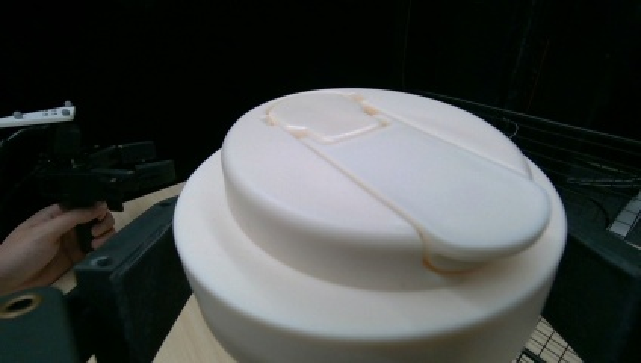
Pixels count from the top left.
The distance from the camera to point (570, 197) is 169cm.
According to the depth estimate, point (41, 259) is 34cm from the camera.
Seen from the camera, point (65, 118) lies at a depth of 33cm.
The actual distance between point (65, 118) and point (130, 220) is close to 18cm.
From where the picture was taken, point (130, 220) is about 47cm away.
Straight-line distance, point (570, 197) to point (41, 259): 209cm.
